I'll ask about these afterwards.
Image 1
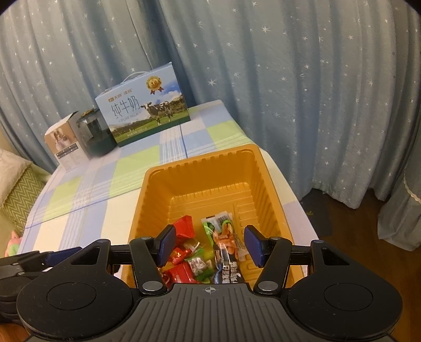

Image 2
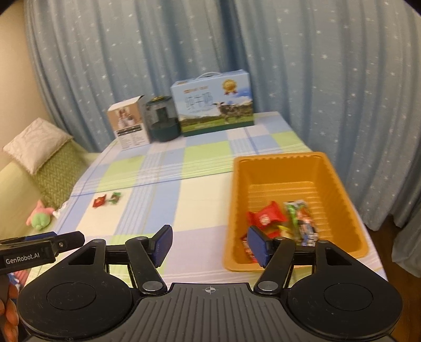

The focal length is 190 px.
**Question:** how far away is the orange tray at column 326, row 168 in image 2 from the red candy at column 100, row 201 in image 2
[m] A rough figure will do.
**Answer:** 0.58 meters.

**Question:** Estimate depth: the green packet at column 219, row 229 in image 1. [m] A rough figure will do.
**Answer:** 0.29 meters.

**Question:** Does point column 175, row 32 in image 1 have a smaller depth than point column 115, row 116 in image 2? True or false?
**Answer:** True.

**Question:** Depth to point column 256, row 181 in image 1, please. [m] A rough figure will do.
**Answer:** 0.33 meters.

